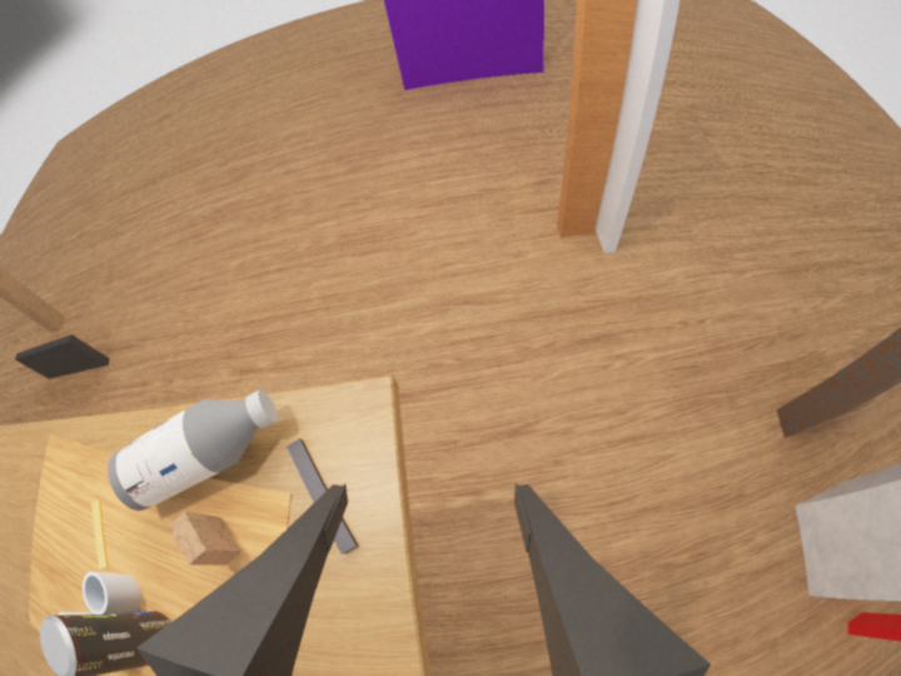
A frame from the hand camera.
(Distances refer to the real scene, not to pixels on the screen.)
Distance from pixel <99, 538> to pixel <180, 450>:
211 mm
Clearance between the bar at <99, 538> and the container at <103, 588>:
23 mm
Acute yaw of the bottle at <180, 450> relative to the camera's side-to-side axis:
27°
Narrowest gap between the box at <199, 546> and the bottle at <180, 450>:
29 mm
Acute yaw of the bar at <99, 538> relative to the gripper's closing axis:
71°
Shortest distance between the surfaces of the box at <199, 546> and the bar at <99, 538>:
160 mm
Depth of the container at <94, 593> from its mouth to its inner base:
47 mm
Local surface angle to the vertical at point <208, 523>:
0°
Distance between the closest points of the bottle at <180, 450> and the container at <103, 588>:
80 mm
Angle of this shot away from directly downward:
27°
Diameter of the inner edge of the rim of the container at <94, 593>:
37 mm
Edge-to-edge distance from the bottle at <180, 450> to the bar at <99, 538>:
92 mm
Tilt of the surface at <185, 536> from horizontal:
0°
